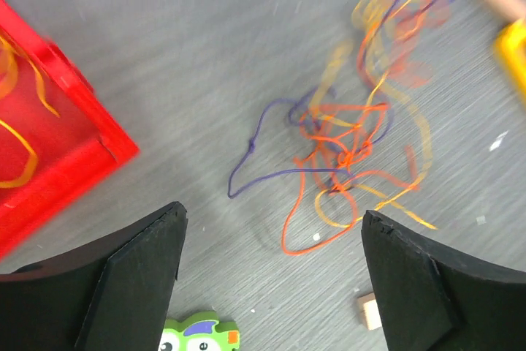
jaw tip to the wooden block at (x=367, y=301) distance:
174 mm
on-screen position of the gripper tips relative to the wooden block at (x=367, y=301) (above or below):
above
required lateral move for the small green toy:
left
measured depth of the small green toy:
228 mm
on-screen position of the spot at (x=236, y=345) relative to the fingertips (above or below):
below
